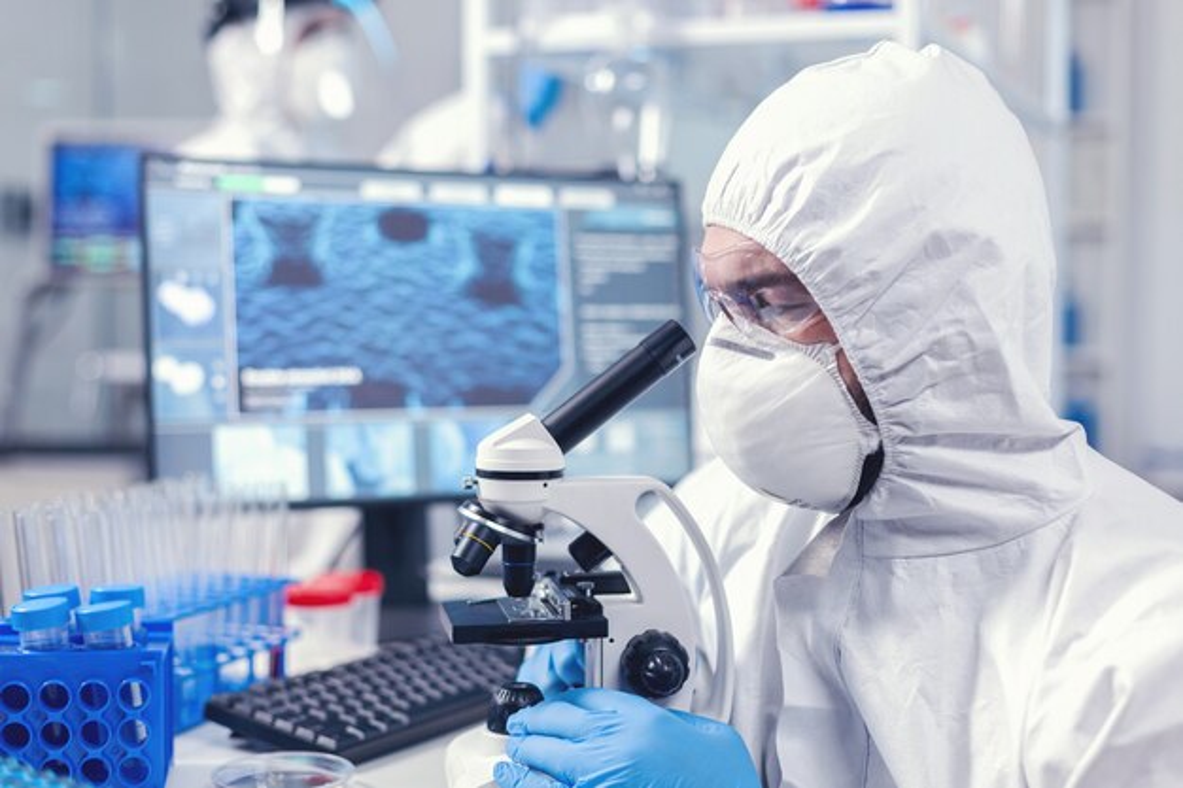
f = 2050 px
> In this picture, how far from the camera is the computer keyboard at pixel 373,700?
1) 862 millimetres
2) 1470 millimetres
2
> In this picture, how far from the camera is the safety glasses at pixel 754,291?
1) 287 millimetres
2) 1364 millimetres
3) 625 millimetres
2
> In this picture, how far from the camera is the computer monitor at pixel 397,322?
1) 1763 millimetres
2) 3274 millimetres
1
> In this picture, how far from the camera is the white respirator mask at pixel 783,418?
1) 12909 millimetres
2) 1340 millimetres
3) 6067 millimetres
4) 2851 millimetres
2
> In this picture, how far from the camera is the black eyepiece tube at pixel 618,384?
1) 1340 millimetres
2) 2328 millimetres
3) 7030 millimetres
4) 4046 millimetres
1
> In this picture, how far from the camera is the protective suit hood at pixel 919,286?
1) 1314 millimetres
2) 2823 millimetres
1
